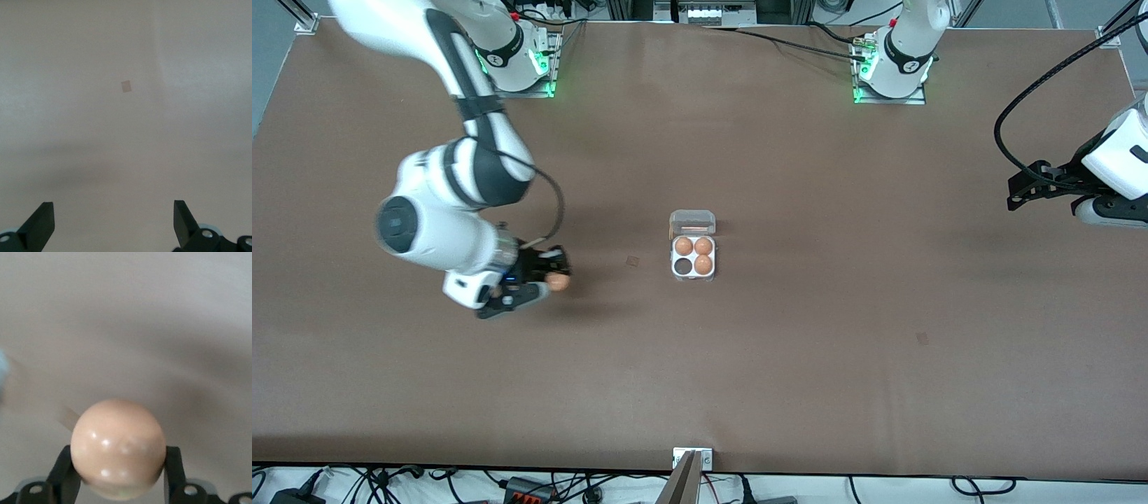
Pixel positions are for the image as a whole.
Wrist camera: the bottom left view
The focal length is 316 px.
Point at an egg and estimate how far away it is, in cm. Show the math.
Pixel: (117, 449)
Endpoints: (103, 401), (133, 497)
Span in pixels = √((133 − 103)² + (497 − 401)²) = 101 px
Actual span ≈ 4.4 cm
Distance from the camera = focal length × actual span ÷ span in pixels = 316 × 4.4 ÷ 101 = 13.8 cm
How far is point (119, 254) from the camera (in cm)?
32.3
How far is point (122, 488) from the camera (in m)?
0.131
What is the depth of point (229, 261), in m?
0.295
